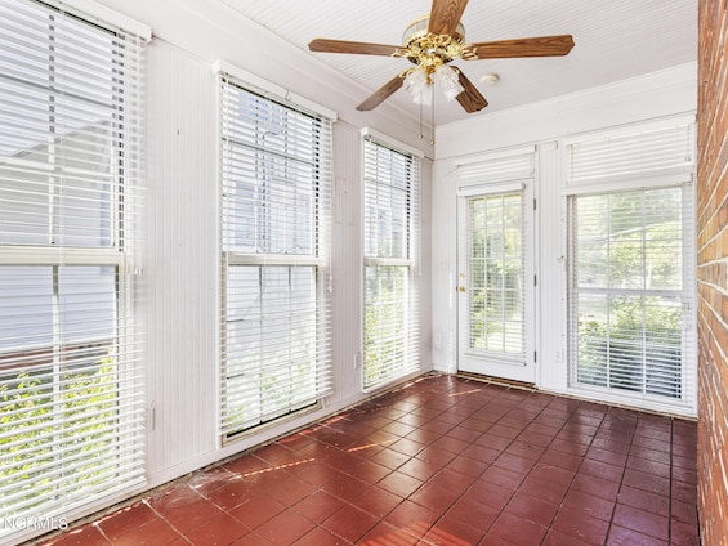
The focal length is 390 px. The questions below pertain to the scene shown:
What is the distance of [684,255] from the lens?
3.35 metres

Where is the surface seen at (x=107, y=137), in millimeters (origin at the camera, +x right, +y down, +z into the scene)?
(-1337, -708, 2060)

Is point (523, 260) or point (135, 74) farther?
point (523, 260)

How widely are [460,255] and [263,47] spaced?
9.63 ft

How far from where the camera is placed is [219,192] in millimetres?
2530

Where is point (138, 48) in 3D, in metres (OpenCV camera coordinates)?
(-1.22, -1.22, 2.14)

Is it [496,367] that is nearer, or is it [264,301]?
[264,301]

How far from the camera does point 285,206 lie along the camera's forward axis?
297 centimetres

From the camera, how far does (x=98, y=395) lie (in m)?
2.00

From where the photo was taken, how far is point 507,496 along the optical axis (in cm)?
221

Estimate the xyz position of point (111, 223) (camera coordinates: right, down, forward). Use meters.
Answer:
(-1.34, -0.26, 2.10)

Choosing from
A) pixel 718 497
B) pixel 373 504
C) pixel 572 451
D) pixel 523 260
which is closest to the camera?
pixel 718 497

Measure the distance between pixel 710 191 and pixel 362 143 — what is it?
2787 millimetres

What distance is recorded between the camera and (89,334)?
6.53 feet

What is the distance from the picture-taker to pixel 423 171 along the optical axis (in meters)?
4.62

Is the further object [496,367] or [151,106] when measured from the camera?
[496,367]

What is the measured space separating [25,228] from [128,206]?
456mm

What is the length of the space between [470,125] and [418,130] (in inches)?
23.4

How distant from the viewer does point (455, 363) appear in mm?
4633

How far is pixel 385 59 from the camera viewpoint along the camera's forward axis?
3.21 m

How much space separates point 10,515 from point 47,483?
6.1 inches

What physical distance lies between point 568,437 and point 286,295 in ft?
7.82

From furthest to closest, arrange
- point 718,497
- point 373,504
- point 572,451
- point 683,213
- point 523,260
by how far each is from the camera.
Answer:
point 523,260 > point 683,213 > point 572,451 > point 373,504 > point 718,497
